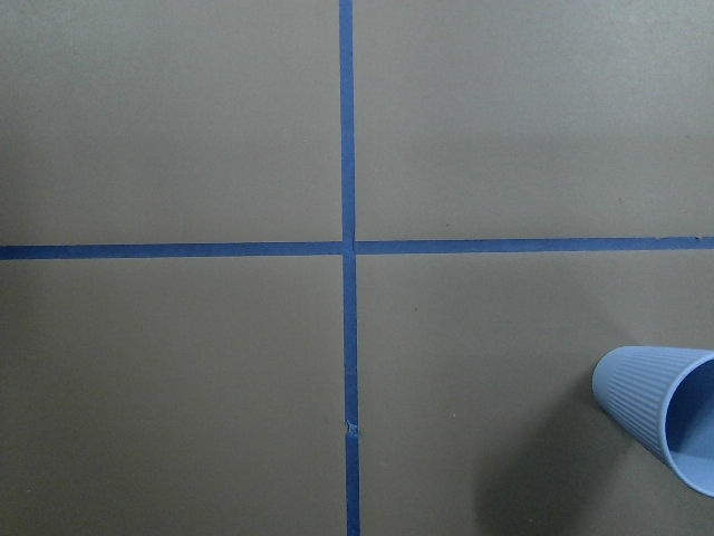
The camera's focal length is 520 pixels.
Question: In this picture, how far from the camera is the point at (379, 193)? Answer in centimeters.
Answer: about 38.7 centimeters

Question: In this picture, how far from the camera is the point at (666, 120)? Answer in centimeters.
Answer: about 39.2 centimeters

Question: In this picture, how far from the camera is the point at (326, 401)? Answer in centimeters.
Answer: about 38.7 centimeters

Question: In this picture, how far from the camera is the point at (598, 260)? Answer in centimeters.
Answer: about 39.1 centimeters

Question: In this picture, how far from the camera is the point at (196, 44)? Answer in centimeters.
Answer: about 38.4 centimeters

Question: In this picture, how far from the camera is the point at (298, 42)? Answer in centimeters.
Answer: about 38.5 centimeters

